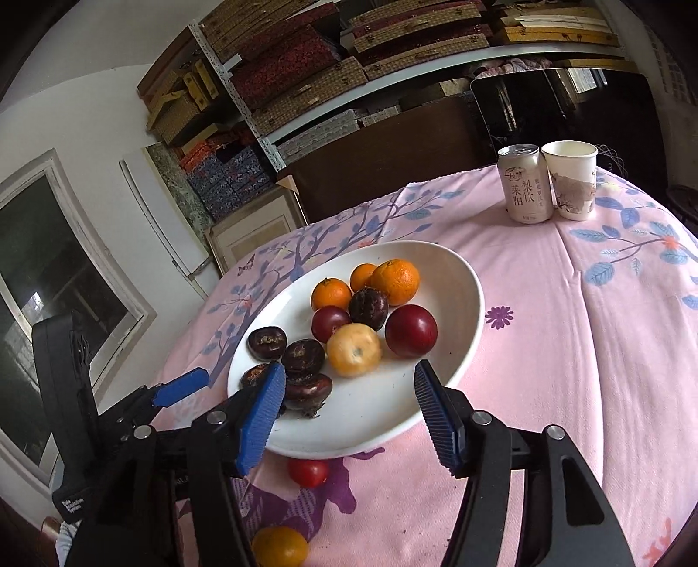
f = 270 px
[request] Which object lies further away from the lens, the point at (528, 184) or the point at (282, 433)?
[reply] The point at (528, 184), by depth.
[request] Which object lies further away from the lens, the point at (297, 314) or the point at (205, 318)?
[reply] The point at (205, 318), by depth.
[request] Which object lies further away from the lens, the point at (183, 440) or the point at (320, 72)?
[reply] The point at (320, 72), by depth.
